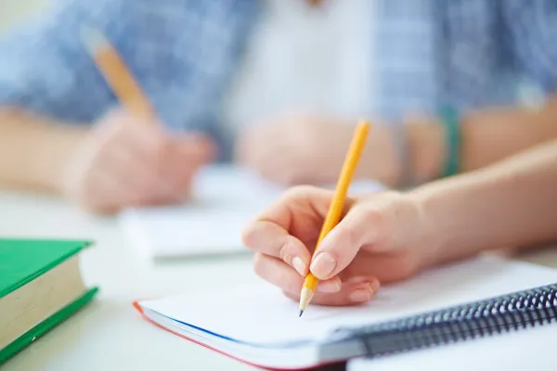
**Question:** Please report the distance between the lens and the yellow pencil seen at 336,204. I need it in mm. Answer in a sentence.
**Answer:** It's 602 mm away.

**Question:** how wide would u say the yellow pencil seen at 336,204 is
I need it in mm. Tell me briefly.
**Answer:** Around 8 mm across.

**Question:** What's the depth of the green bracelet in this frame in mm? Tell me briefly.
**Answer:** Roughly 1065 mm.

